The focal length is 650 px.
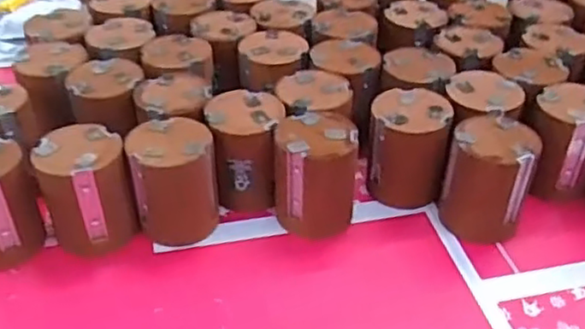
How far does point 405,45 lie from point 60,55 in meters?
0.39

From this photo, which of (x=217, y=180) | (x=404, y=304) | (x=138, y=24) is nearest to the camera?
(x=404, y=304)

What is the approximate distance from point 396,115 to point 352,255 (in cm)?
14.0

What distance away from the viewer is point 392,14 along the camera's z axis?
31.96 inches

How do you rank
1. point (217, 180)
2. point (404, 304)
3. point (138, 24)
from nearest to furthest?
point (404, 304), point (217, 180), point (138, 24)

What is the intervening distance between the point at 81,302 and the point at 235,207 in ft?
0.58

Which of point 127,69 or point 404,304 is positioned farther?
point 127,69

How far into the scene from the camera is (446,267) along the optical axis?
60.5 centimetres

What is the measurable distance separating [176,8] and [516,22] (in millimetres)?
410

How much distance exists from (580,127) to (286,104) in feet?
0.93

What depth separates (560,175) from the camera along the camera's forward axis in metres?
0.67

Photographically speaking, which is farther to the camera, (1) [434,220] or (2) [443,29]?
(2) [443,29]

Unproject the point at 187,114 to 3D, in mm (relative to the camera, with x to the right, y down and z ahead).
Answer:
(-101, -47, 633)

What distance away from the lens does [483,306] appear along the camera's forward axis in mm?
568

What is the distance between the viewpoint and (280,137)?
1.999 ft

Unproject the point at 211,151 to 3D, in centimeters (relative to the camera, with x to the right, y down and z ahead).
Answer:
(-7.5, -1.1, 60.5)

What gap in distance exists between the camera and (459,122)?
0.63 metres

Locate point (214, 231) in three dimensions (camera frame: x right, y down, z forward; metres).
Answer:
(-0.078, 0.067, 0.643)

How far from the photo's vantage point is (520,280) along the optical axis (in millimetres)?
592

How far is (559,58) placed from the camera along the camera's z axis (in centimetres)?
72.0

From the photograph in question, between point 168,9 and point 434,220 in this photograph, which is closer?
point 434,220

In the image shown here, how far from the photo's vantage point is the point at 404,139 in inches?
24.42

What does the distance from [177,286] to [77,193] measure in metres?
0.12
